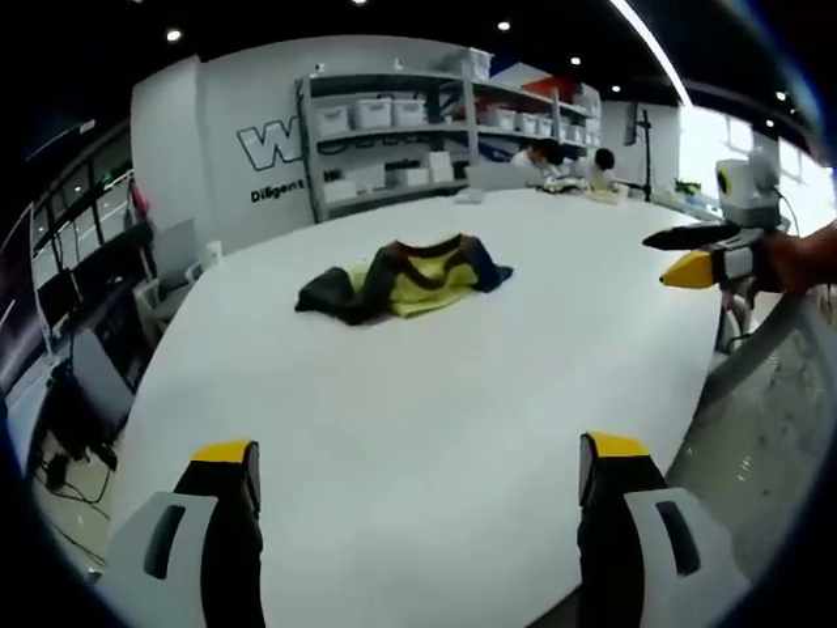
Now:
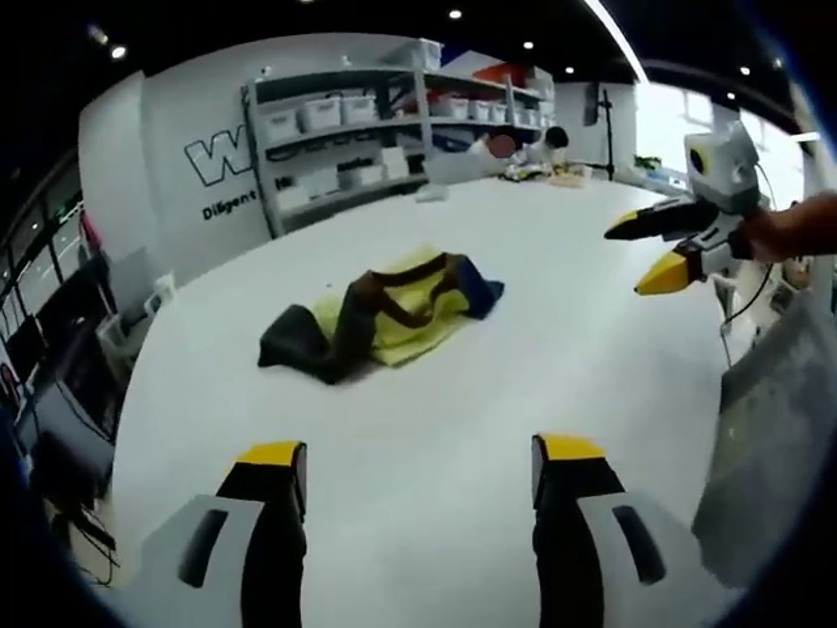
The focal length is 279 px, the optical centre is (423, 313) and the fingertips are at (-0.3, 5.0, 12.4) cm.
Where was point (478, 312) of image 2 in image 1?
[484, 286]
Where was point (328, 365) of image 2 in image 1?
[353, 308]
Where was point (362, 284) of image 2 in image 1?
[390, 250]
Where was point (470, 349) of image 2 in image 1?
[471, 312]
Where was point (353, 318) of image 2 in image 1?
[379, 274]
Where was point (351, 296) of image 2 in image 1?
[379, 257]
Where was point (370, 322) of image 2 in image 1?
[392, 279]
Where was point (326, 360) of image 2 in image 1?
[352, 304]
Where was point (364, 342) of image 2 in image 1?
[384, 294]
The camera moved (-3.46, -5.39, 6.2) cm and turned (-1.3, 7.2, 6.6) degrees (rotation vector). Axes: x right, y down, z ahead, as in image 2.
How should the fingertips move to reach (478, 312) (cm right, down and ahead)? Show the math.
In image 1: (484, 286)
Lens distortion: small
Corrected for the turn = (484, 286) rotated by (1.3, -7.2, -6.6) degrees = (444, 275)
Shift in y = 275 - 312 = -37 px
Pixels from centre = 275 - 313 = -38 px
Depth = (focal length * move down - pixels from centre * move ahead) / shift = (279 * (-5.39) - (-38) * 6.2) / (-37) = (-1503.81 - (-235.6)) / (-37) = -1268.21 / (-37) = 34.3 cm
Right of the camera = (x - centre x) * depth / focal length = (478 - 423) * 34.3 / 279 = 6.8 cm
Down from the camera = (y - centre y) * depth / focal length = (312 - 313) * 34.3 / 279 = -0.1 cm
From the fingertips = (right, down, depth) - fingertips = (6.8, -0.1, 34.3) - (-0.3, 5.0, 12.4) = (7.1, -5.1, 21.9) cm
Between the fingers? no
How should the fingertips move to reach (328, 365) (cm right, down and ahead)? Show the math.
In image 1: (353, 308)
Lens distortion: small
Corrected for the turn = (353, 308) rotated by (1.3, -7.2, -6.6) degrees = (314, 312)
Shift in y = 312 - 365 = -53 px
Pixels from centre = 312 - 313 = -1 px
Depth = (focal length * move down - pixels from centre * move ahead) / shift = (279 * (-5.39) - (-1) * 6.2) / (-53) = (-1503.81 - (-6.2)) / (-53) = -1497.61 / (-53) = 28.3 cm
Right of the camera ~ -10.2 cm
Down from the camera ~ 5.6 cm
From the fingertips = (right, down, depth) - fingertips = (-10.2, 5.6, 28.3) - (-0.3, 5.0, 12.4) = (-9.9, 0.6, 15.9) cm
Between the fingers? no
